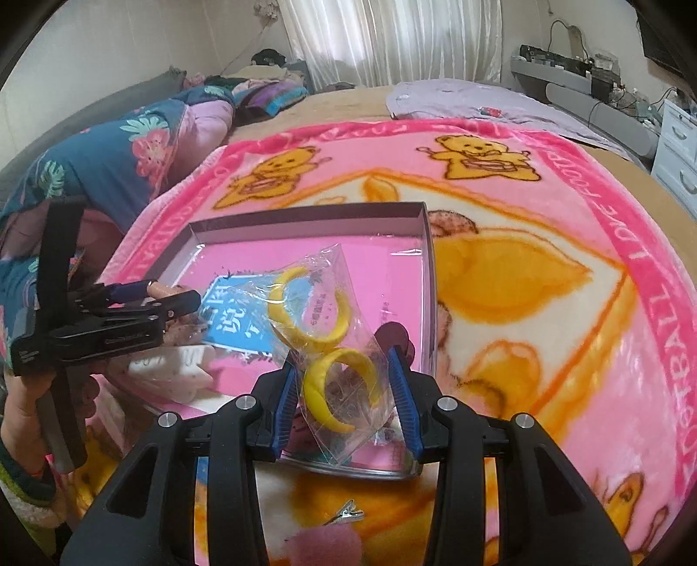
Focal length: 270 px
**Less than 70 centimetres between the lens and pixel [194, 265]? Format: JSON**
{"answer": true}

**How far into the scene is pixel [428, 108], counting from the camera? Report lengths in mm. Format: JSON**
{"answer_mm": 588}

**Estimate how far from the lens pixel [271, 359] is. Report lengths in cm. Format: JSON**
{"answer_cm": 19.3}

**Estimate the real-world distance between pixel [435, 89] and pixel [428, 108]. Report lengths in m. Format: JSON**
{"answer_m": 0.588}

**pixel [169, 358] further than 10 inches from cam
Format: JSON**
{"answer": false}

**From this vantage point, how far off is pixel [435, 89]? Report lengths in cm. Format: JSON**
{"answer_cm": 94.2}

